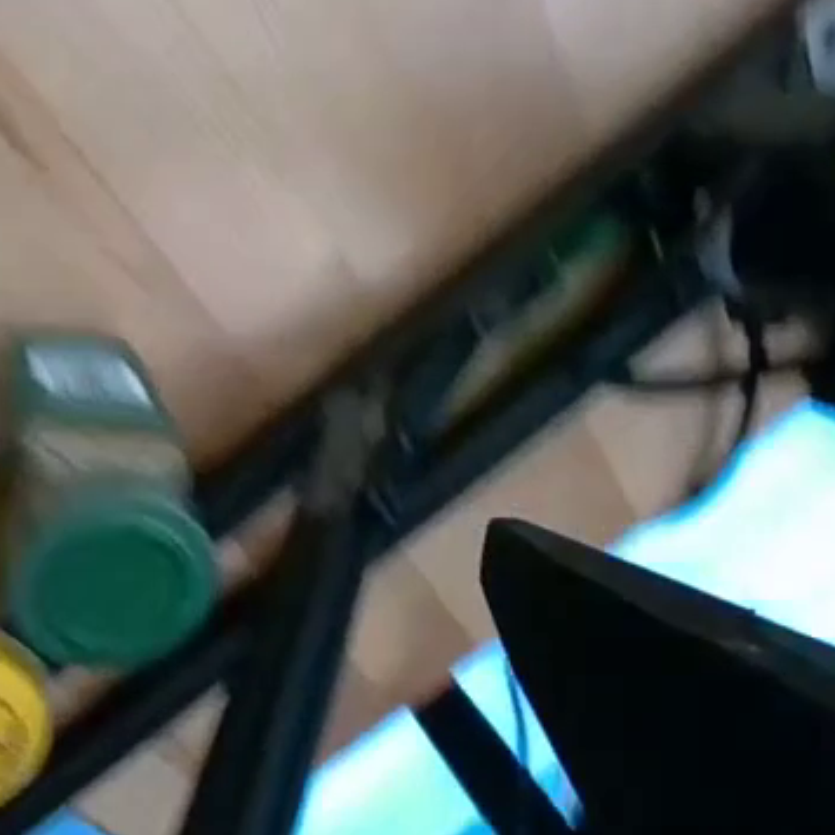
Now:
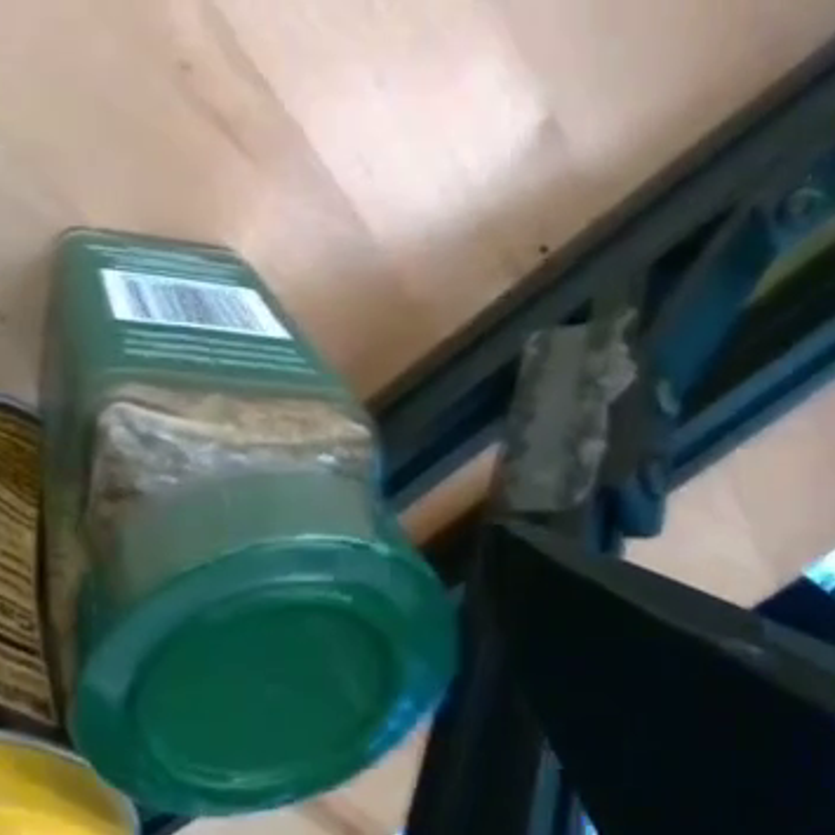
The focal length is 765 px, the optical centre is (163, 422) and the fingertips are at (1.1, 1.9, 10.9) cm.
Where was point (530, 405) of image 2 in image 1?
[323, 446]
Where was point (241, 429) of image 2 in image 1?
[106, 448]
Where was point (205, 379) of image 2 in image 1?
[90, 423]
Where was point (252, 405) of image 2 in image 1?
[115, 437]
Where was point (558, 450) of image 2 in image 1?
[336, 472]
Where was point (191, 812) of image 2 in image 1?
[75, 664]
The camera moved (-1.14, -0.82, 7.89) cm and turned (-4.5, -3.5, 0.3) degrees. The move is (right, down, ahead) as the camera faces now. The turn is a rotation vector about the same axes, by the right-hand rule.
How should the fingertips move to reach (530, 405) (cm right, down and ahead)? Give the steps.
In image 1: (323, 446)
Lens distortion: small
Without the rotation = (323, 446) rotated by (4.5, 3.5, -0.3) degrees = (373, 385)
Shift in x = 373 - 530 = -157 px
Pixels from centre = 373 - 163 = 210 px
Depth = (focal length * move right - pixels from centre * move ahead) / shift = (765 * (-1.14) - 210 * 7.89) / (-157) = (-872.1 - 1656.9) / (-157) = -2529 / (-157) = 16.1 cm
Right of the camera = (x - centre x) * depth / focal length = (530 - 163) * 16.1 / 765 = 7.7 cm
Down from the camera = (y - centre y) * depth / focal length = (405 - 422) * 16.1 / 765 = -0.4 cm
From the fingertips = (right, down, depth) - fingertips = (7.7, -0.4, 16.1) - (1.1, 1.9, 10.9) = (6.6, -2.3, 5.2) cm
Is that point where the fingertips would close? no
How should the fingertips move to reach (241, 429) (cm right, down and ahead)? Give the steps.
In image 1: (106, 448)
Lens distortion: small
Without the rotation = (106, 448) rotated by (4.5, 3.5, -0.3) degrees = (153, 388)
Shift in x = 153 - 241 = -88 px
Pixels from centre = 153 - 163 = -10 px
Depth = (focal length * move right - pixels from centre * move ahead) / shift = (765 * (-1.14) - (-10) * 7.89) / (-88) = (-872.1 - (-78.9)) / (-88) = -793.2 / (-88) = 9.0 cm
Right of the camera = (x - centre x) * depth / focal length = (241 - 163) * 9.0 / 765 = 0.9 cm
Down from the camera = (y - centre y) * depth / focal length = (429 - 422) * 9.0 / 765 = 0.1 cm
From the fingertips = (right, down, depth) - fingertips = (0.9, 0.1, 9.0) - (1.1, 1.9, 10.9) = (-0.2, -1.8, -1.9) cm
Is that point where the fingertips would close? no
